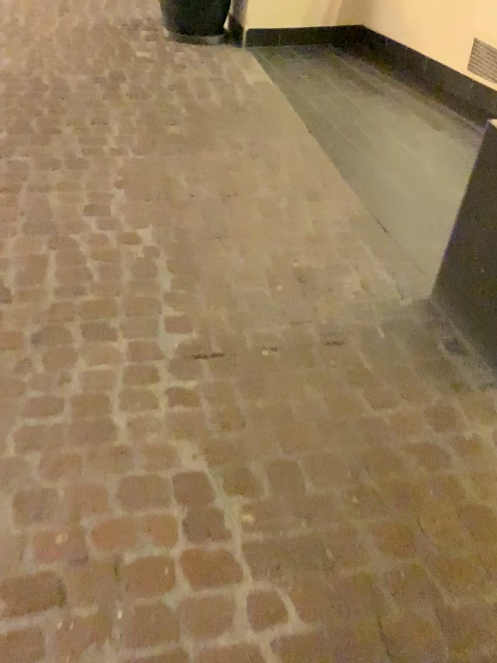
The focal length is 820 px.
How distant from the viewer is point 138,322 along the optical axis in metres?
2.20

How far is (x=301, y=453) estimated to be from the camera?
1.79 meters

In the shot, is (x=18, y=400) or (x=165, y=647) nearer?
(x=165, y=647)

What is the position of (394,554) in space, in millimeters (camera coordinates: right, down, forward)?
(280, 430, 1574)

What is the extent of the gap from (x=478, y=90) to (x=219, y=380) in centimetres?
264

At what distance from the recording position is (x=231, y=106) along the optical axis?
383cm

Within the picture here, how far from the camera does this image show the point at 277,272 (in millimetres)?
2513

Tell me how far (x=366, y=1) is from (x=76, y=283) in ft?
10.3

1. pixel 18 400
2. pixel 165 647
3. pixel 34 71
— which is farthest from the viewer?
pixel 34 71

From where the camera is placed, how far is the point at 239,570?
4.96ft

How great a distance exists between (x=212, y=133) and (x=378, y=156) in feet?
2.30

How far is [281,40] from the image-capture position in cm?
482

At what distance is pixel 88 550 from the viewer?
4.97ft

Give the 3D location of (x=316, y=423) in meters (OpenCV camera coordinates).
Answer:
(0.16, 0.21, 1.89)

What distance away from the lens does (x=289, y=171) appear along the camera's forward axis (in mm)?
3208

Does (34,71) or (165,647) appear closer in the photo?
(165,647)

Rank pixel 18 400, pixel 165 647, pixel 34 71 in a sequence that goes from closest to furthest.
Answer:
pixel 165 647 → pixel 18 400 → pixel 34 71

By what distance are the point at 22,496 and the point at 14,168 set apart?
1732 millimetres

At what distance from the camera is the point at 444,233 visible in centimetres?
283

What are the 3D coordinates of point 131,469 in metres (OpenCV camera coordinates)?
(-0.25, 0.29, 1.71)

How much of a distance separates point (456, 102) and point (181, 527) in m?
3.06

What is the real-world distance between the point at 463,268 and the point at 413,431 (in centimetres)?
57
